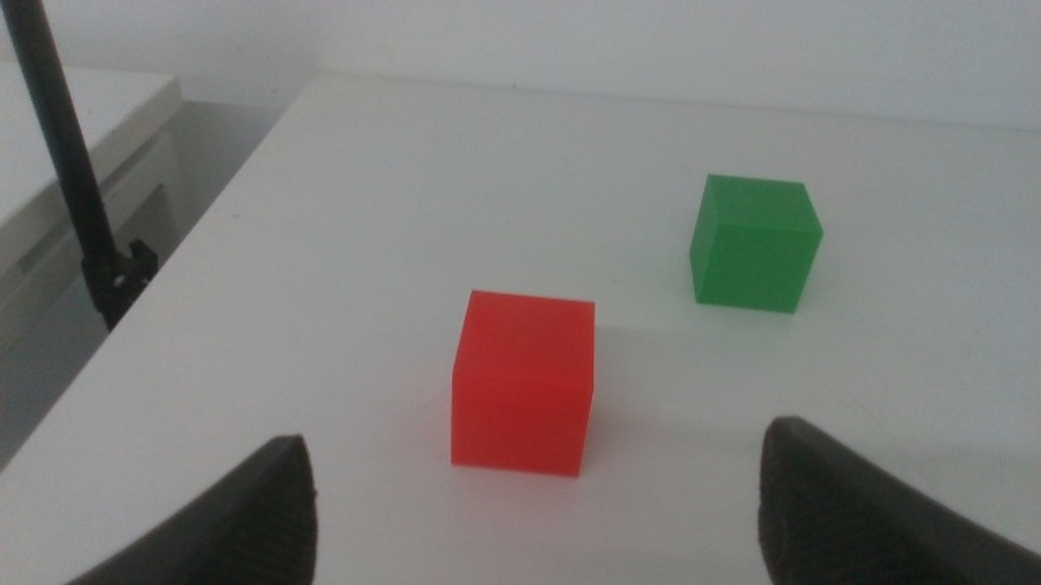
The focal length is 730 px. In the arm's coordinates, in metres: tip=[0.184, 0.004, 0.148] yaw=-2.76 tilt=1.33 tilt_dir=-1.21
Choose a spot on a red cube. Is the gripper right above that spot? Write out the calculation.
Red cube: pixel (524, 379)
Going straight down, the gripper lands: below the image
Offset right in the image ≈ 0.001 m
Offset up in the image ≈ 0.113 m
Image right, in the arm's axes = (cos(yaw), sin(yaw)) = (cos(-2.76), sin(-2.76)) = (-0.928, -0.372)
Image up, in the arm's axes = (-sin(yaw), cos(yaw)) = (0.372, -0.928)
Move = offset right · image right + offset up · image up = 0.001 · (-0.928, -0.372) + 0.113 · (0.372, -0.928) = (0.041, -0.105) m
New position = tip + move = (0.184, 0.004) + (0.041, -0.105) = (0.225, -0.101) m
Length of the move = √(0.041² + (-0.105)²) = 0.113 m
Lined up (within 0.02 m)? 0.113 ≥ 0.02, so no
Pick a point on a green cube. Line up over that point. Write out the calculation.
Green cube: pixel (752, 241)
Going straight down, the gripper lands: below the image
Offset right in the image ≈ 0.112 m
Offset up in the image ≈ 0.218 m
Image right, in the arm's axes = (cos(yaw), sin(yaw)) = (cos(-2.76), sin(-2.76)) = (-0.928, -0.372)
Image up, in the arm's axes = (-sin(yaw), cos(yaw)) = (0.372, -0.928)
Move = offset right · image right + offset up · image up = 0.112 · (-0.928, -0.372) + 0.218 · (0.372, -0.928) = (-0.023, -0.244) m
New position = tip + move = (0.184, 0.004) + (-0.023, -0.244) = (0.161, -0.240) m
Length of the move = √((-0.023)² + (-0.244)²) = 0.245 m
Lined up before moving (within 0.02 m)? 0.245 ≥ 0.02, so no
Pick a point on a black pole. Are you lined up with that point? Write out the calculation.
Black pole: pixel (69, 179)
Going straight down, the gripper lands: below the image
Offset right in the image ≈ -0.242 m
Offset up in the image ≈ 0.289 m
Image right, in the arm's axes = (cos(yaw), sin(yaw)) = (cos(-2.76), sin(-2.76)) = (-0.928, -0.372)
Image up, in the arm's axes = (-sin(yaw), cos(yaw)) = (0.372, -0.928)
Move = offset right · image right + offset up · image up = -0.242 · (-0.928, -0.372) + 0.289 · (0.372, -0.928) = (0.332, -0.178) m
New position = tip + move = (0.184, 0.004) + (0.332, -0.178) = (0.516, -0.174) m
Length of the move = √(0.332² + (-0.178)²) = 0.377 m
Lined up (within 0.02 m)? 0.377 ≥ 0.02, so no
